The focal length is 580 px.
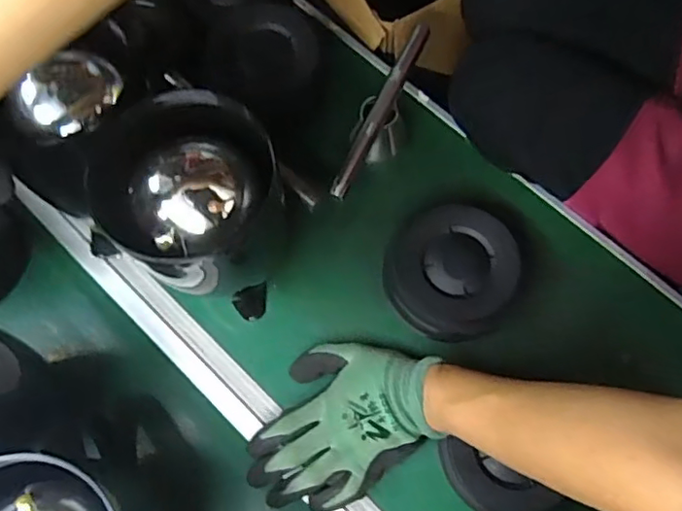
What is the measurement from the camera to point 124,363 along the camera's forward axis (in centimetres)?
56.0

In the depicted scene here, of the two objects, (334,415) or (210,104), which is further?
(334,415)

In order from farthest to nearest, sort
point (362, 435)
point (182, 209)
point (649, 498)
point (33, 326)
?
point (33, 326)
point (362, 435)
point (182, 209)
point (649, 498)

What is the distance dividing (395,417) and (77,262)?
34.7cm

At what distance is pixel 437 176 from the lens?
0.596 metres

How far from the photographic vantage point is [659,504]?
11.63 inches

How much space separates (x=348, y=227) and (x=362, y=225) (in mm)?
15

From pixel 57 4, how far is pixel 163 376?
389 mm

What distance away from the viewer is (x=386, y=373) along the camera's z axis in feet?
1.644

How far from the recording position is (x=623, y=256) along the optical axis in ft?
1.887

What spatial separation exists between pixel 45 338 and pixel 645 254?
583 mm

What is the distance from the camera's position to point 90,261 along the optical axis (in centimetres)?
57.4

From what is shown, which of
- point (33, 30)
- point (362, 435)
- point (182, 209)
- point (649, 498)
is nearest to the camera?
point (33, 30)

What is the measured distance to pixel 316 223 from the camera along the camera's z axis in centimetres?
56.5

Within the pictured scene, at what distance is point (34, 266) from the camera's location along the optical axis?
58.2cm

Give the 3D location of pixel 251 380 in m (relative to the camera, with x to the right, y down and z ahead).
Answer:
(-0.083, 0.116, 0.540)

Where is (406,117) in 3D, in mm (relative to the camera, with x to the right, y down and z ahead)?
(69, -145, 611)

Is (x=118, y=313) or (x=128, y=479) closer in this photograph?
(x=128, y=479)

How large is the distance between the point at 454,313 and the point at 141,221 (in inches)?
10.54

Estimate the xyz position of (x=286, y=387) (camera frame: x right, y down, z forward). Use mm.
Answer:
(-51, 121, 538)

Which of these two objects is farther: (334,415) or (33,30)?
(334,415)

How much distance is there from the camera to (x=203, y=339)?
0.549 m

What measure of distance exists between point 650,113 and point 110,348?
1.803 feet
